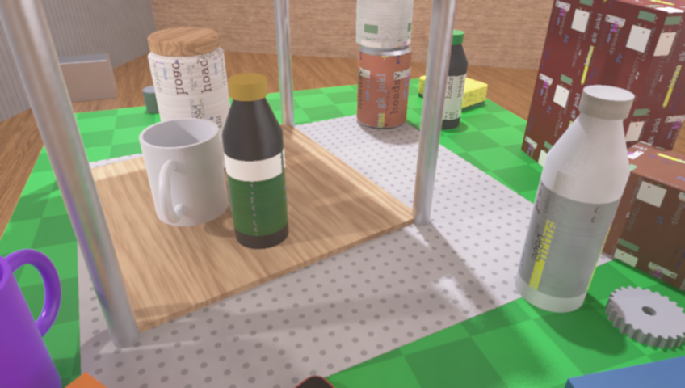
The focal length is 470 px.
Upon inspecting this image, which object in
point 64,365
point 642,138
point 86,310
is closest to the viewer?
point 64,365

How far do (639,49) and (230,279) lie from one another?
0.414 metres

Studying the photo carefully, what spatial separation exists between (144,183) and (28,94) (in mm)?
293

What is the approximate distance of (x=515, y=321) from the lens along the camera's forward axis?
36.5cm

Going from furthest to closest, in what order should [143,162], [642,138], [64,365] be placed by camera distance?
[143,162]
[642,138]
[64,365]

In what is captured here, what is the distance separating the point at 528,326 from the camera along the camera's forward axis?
0.360 meters

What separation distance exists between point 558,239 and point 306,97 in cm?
53.7

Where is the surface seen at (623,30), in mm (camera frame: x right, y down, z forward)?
(262, -153, 442)

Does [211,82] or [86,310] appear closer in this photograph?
[86,310]

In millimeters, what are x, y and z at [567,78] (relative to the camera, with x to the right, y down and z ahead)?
(248, -128, 524)

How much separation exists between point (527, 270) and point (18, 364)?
1.142 ft

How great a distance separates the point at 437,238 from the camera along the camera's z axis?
45.5 centimetres

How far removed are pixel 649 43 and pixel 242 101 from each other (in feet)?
1.165

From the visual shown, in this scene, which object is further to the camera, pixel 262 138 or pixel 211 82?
pixel 211 82

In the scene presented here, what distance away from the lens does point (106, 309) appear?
1.051 ft

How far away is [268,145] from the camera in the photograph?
15.05 inches

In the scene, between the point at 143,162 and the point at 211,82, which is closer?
the point at 211,82

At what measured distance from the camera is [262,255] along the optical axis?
0.421 m

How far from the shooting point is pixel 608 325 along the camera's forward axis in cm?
36.2

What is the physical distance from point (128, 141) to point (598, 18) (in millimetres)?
579

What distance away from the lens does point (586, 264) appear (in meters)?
0.350

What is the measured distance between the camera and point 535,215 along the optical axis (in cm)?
35.8

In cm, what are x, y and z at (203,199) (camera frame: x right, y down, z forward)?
(-13.3, 0.5, 45.2)
